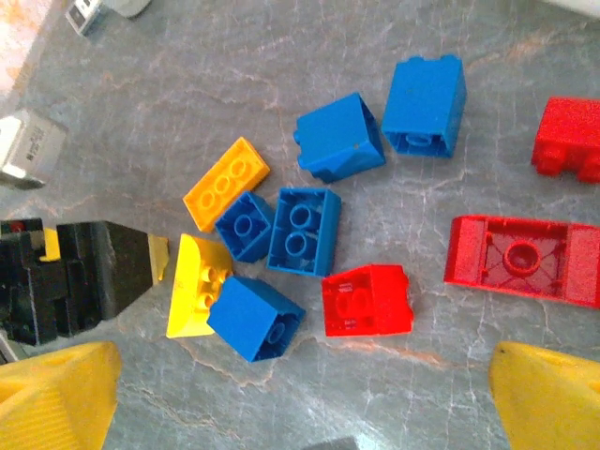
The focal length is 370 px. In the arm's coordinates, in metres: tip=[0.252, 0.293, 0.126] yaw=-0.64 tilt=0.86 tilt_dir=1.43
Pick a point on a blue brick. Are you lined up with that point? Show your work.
Blue brick: pixel (427, 93)
Spot straight below the gripper: (410, 342)
Error right in the picture ≈ 0.026 m
Error up in the picture ≈ 0.116 m
Picture right, in the arm's axes = (cos(yaw), sin(yaw)) = (cos(-0.64), sin(-0.64)) = (0.802, -0.597)
Picture up, in the arm's axes = (-sin(yaw), cos(yaw)) = (0.597, 0.802)
Move = error right × picture right + error up × picture up = 0.026 × (0.802, -0.597) + 0.116 × (0.597, 0.802) = (0.090, 0.078) m
New position = tip + move = (0.252, 0.293) + (0.090, 0.078) = (0.342, 0.371) m
Length of the move = √(0.090² + 0.078²) = 0.119 m
Lined up (within 0.02 m)? 0.119 ≥ 0.02, so no
